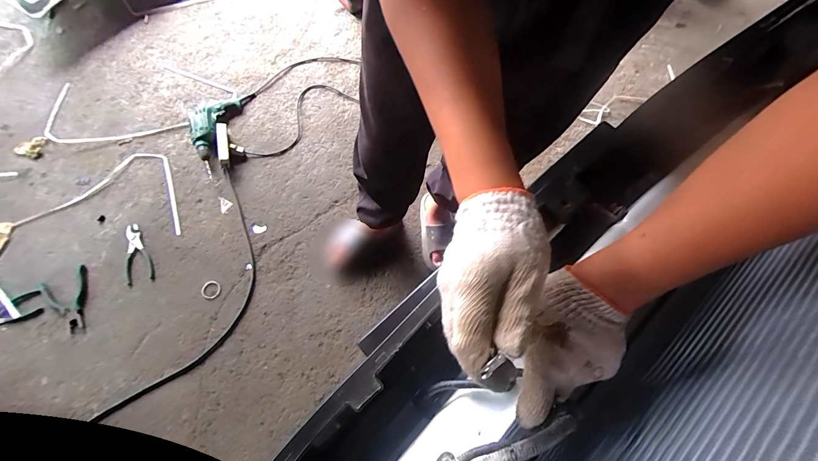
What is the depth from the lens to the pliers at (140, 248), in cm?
110.2
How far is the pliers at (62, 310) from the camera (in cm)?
106.2
